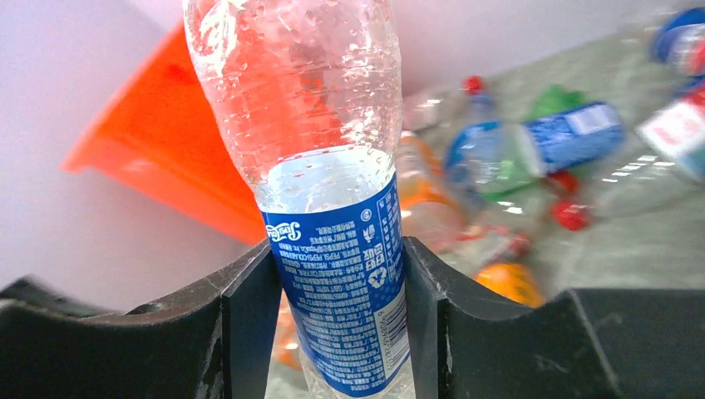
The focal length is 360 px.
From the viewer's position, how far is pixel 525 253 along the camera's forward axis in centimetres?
39.2

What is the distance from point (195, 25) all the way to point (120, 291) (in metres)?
0.77

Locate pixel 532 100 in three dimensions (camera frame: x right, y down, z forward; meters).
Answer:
(0.247, -0.140, 0.512)

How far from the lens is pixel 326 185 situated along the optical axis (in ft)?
0.33

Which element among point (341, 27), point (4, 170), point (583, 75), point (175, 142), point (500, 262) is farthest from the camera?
point (4, 170)

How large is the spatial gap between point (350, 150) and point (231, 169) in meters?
0.42

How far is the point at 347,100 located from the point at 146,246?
2.567 ft

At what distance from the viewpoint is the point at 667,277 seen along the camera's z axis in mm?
301

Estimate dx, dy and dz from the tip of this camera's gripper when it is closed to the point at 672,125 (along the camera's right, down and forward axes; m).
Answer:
(0.256, -0.077, 0.136)

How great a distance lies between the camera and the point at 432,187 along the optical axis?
1.349 feet

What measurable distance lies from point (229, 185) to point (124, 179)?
201 mm

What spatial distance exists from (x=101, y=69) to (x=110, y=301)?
1.501 ft

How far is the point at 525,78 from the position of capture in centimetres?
54.3

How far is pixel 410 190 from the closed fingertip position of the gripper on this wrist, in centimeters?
27.3

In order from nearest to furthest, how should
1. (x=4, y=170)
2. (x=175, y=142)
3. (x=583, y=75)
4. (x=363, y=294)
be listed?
(x=363, y=294)
(x=175, y=142)
(x=583, y=75)
(x=4, y=170)

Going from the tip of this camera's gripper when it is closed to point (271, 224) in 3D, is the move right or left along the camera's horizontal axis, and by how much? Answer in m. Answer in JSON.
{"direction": "left", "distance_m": 0.021}

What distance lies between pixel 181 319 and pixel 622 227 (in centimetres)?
40.0

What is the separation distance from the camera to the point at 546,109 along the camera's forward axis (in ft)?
1.39

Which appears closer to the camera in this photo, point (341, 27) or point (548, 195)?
point (341, 27)

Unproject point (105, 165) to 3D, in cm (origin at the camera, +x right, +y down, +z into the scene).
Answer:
(-36.6, -4.8, 51.7)

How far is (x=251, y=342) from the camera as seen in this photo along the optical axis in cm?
9.4

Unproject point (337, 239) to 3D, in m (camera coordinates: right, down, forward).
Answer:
(-0.006, 0.012, 0.104)

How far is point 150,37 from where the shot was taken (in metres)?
0.78

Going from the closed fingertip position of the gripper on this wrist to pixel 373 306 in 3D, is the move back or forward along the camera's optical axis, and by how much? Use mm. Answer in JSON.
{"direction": "back", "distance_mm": 34}

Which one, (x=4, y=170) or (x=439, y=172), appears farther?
(x=4, y=170)

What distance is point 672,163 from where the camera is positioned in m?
0.29
